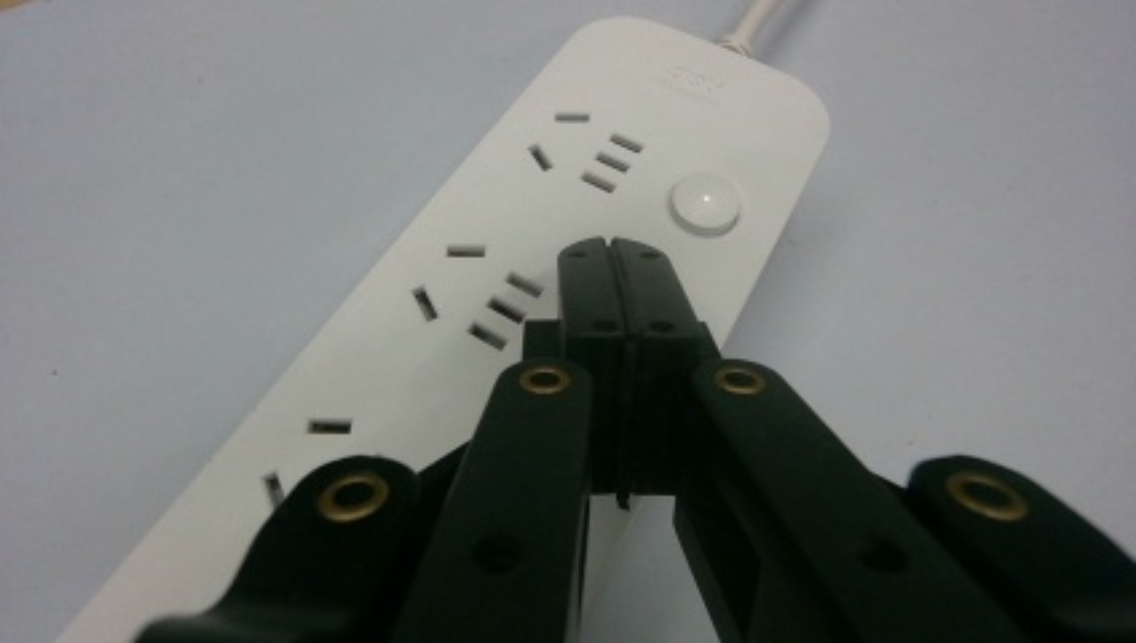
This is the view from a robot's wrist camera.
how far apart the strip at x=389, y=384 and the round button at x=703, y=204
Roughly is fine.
0.08 meters
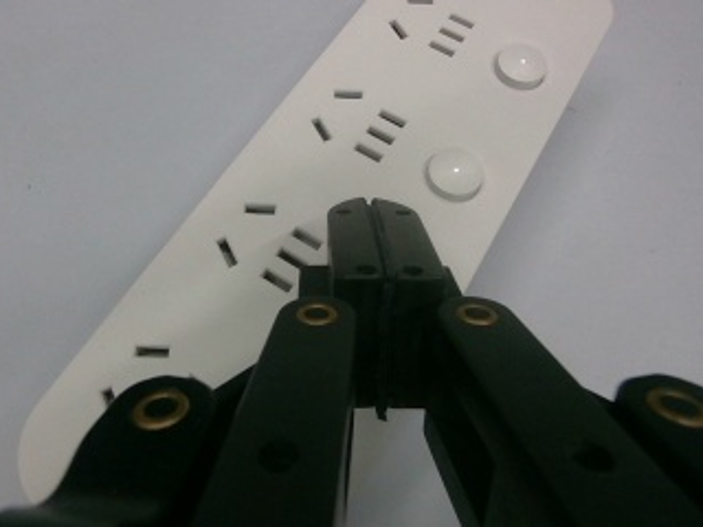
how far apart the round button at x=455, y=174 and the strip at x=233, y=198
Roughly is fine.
0.06 meters
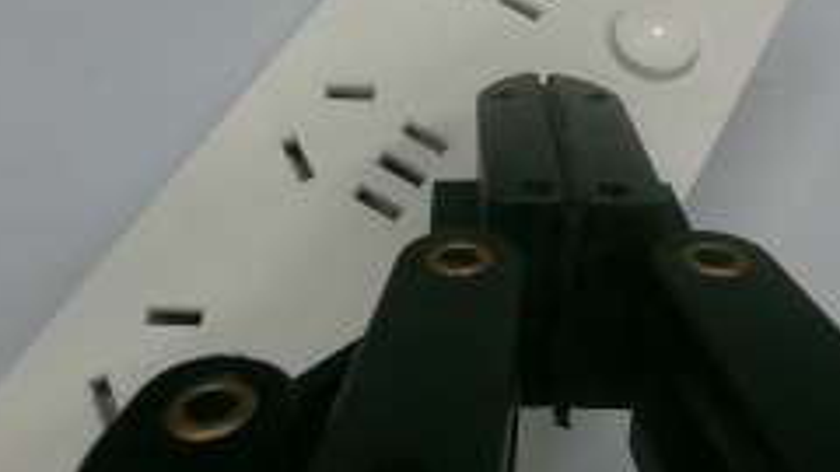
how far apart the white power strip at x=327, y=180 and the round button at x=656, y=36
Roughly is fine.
0.06 meters
